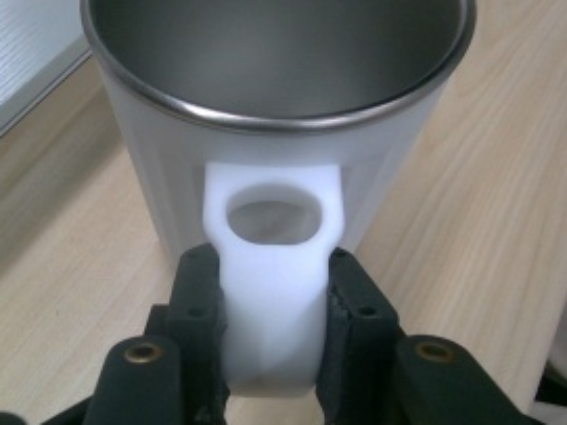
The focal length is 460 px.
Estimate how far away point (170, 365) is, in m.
0.068
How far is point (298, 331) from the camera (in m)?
0.084
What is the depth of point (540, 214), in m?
0.193
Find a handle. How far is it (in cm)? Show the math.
Position in the image: (273, 269)
Edges: (270, 394), (275, 168)
Span in the image = sqrt((275 - 270)^2 + (394 - 168)^2) = 226 px
Real span: about 4.6 cm
Depth = focal length * real span / span in the image = 460 * 4.6 / 226 = 9.4 cm
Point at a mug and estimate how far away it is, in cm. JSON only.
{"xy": [247, 151], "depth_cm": 9.4}
